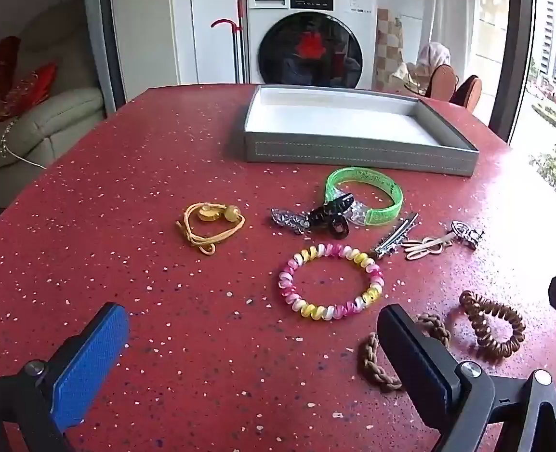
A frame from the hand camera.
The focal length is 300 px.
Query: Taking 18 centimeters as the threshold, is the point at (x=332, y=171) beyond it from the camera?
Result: Yes.
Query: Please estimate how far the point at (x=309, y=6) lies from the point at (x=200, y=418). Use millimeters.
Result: 1435 millimeters.
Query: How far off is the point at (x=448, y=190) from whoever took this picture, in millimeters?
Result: 297 millimeters.
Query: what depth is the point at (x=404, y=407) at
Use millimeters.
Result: 132 millimeters.
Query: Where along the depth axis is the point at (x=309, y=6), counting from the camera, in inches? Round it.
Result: 42 inches.
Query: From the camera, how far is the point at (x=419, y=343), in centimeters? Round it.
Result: 8 centimeters.
